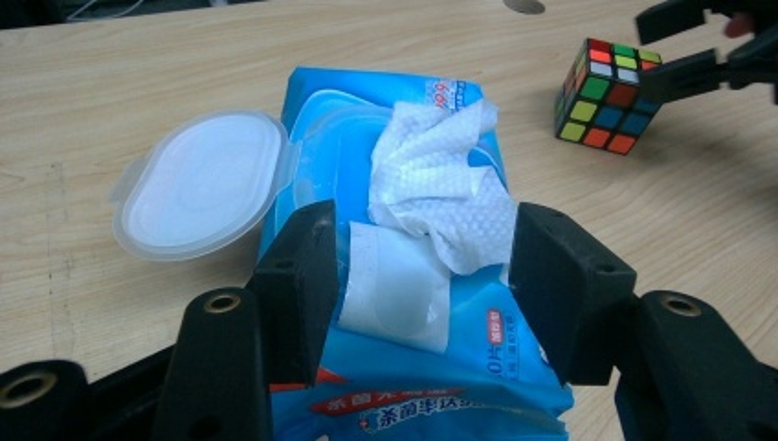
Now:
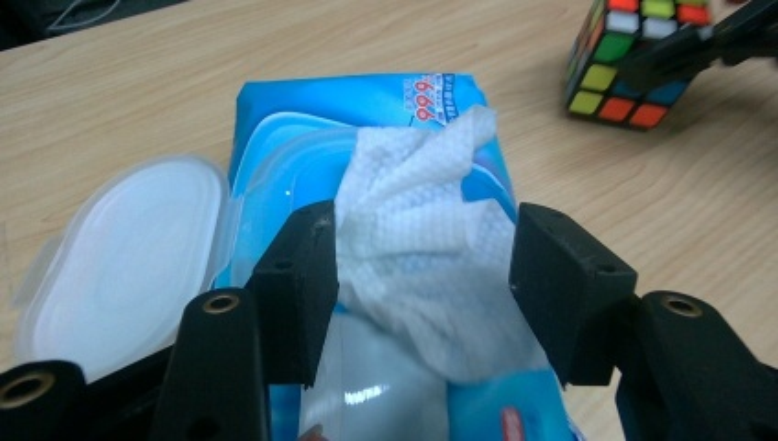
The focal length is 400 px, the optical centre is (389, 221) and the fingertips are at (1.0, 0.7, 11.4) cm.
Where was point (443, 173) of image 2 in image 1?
[456, 143]
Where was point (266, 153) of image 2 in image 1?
[318, 115]
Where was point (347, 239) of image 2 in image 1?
[376, 186]
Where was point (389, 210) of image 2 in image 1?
[411, 168]
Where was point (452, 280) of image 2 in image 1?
[459, 213]
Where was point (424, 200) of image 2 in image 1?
[438, 163]
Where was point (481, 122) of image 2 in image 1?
[486, 113]
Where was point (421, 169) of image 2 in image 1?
[440, 137]
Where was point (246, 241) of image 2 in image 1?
[305, 170]
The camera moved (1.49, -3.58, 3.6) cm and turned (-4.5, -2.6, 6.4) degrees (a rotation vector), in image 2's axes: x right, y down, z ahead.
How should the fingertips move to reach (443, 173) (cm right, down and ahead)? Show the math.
Match in image 1: (456, 143)
Lens distortion: small
With the camera's turn undone = (456, 143) rotated by (4.5, 2.6, -6.4) degrees = (465, 101)
Parallax in y = 101 - 173 = -72 px
Pixels from centre = 101 - 221 = -120 px
Depth = (focal length · move down - pixels from centre · move ahead) / parallax = (400 · (-3.58) - (-120) · 3.6) / (-72) = (-1432 - (-432)) / (-72) = -1000 / (-72) = 13.9 cm
Right of the camera = (x - centre x) · depth / focal length = (443 - 389) · 13.9 / 400 = 1.9 cm
Down from the camera = (y - centre y) · depth / focal length = (173 - 221) · 13.9 / 400 = -1.7 cm
From the fingertips = (right, down, depth) - fingertips = (1.9, -1.7, 13.9) - (1.0, 0.7, 11.4) = (0.9, -2.4, 2.5) cm
Between the fingers? no
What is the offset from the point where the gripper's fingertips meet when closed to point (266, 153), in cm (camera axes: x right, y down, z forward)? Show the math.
Match in image 1: (318, 115)
Lens distortion: small
With the camera's turn undone = (318, 115) rotated by (4.5, 2.6, -6.4) degrees = (322, 89)
Parallax in y = 89 - 153 = -64 px
Pixels from centre = 89 - 221 = -132 px
Depth = (focal length · move down - pixels from centre · move ahead) / parallax = (400 · (-3.58) - (-132) · 3.6) / (-64) = (-1432 - (-475.2)) / (-64) = -956.8 / (-64) = 14.9 cm
Right of the camera = (x - centre x) · depth / focal length = (266 - 389) · 14.9 / 400 = -4.6 cm
Down from the camera = (y - centre y) · depth / focal length = (153 - 221) · 14.9 / 400 = -2.5 cm
From the fingertips = (right, down, depth) - fingertips = (-4.6, -2.5, 14.9) - (1.0, 0.7, 11.4) = (-5.6, -3.2, 3.5) cm
Between the fingers? no
